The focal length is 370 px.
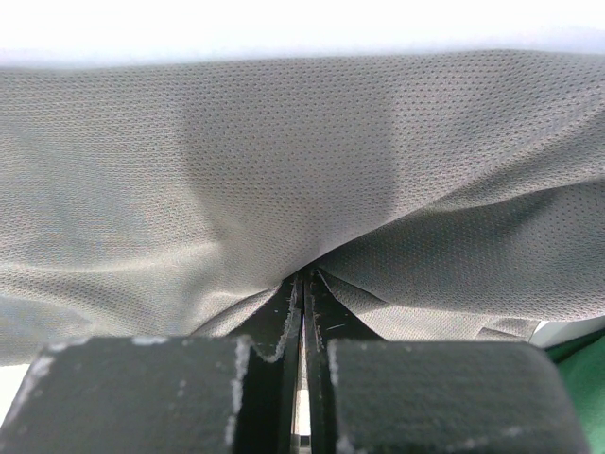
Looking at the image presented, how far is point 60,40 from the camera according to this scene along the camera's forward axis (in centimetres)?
9.0

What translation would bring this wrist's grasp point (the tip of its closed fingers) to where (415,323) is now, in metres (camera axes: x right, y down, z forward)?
(0.051, 0.026, 0.019)

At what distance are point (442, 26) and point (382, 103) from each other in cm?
2.2

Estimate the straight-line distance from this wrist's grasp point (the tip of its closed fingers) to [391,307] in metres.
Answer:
0.042

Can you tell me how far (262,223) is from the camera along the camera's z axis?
120 millimetres

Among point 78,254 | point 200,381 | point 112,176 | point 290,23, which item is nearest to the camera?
point 200,381

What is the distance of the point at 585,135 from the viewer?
0.316ft

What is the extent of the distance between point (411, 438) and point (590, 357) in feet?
0.689

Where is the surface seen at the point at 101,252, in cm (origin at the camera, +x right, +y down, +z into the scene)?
(-7.4, 0.8, 13.2)

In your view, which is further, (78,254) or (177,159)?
(78,254)

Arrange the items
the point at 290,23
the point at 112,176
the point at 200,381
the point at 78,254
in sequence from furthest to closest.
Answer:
the point at 78,254
the point at 112,176
the point at 290,23
the point at 200,381

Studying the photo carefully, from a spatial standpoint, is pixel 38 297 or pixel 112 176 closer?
pixel 112 176

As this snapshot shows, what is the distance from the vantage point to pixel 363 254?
0.449 feet

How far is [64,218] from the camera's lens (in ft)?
0.403

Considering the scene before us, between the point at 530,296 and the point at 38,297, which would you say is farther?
the point at 38,297

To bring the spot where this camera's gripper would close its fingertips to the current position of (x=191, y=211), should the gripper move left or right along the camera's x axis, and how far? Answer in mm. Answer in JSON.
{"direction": "left", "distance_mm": 36}

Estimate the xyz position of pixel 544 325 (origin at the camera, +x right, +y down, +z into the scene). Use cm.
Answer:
(12.0, 4.9, 18.5)

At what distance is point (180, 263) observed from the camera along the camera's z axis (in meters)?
0.138

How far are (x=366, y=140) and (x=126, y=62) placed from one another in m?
0.065

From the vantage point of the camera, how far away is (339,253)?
139mm

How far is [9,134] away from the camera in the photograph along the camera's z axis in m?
0.103

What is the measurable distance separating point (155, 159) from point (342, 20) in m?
0.063

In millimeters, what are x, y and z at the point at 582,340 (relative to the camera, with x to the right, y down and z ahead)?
(146, 59, 194)

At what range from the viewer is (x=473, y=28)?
8.6 cm

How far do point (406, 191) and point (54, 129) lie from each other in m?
0.101

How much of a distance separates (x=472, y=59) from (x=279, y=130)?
0.051 m

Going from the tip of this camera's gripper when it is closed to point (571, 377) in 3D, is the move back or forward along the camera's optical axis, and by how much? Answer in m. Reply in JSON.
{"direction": "forward", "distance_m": 0.038}
